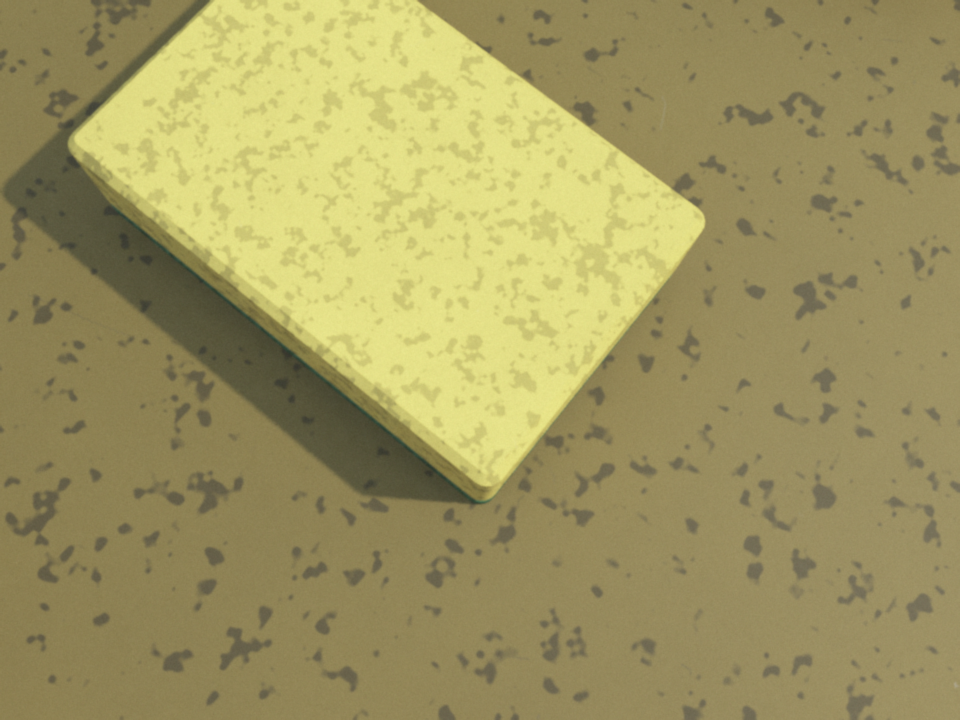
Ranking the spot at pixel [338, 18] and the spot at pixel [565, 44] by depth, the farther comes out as the spot at pixel [565, 44].
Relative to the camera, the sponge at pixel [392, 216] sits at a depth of 19.4 cm.
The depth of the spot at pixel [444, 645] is 20.5 cm.
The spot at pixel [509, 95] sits 20.2 cm from the camera.
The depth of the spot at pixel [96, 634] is 20.2 cm.
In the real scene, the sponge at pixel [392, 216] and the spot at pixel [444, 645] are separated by 9.0 cm, point to point.
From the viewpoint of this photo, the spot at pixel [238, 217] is 19.2 cm away.
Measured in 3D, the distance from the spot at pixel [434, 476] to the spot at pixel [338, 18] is 10.0 cm.
